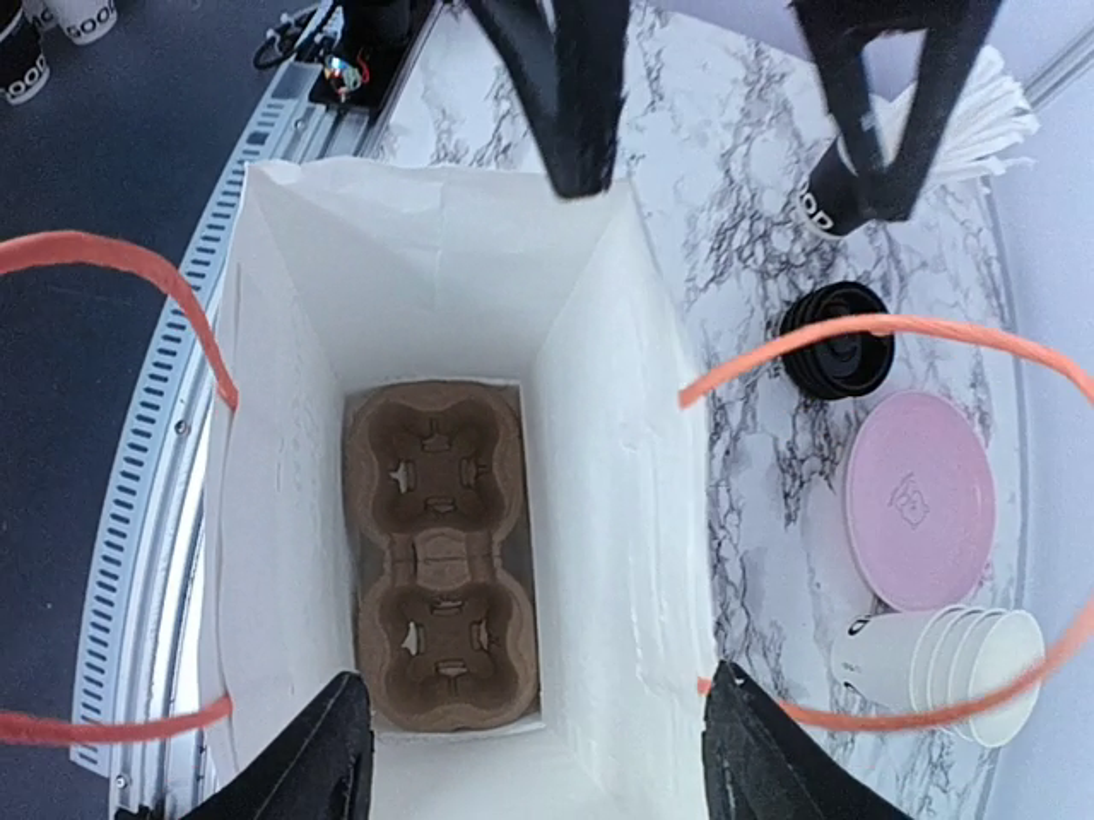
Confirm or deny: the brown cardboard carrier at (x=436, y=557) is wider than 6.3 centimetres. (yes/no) yes
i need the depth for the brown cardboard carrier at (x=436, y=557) 34.0 centimetres
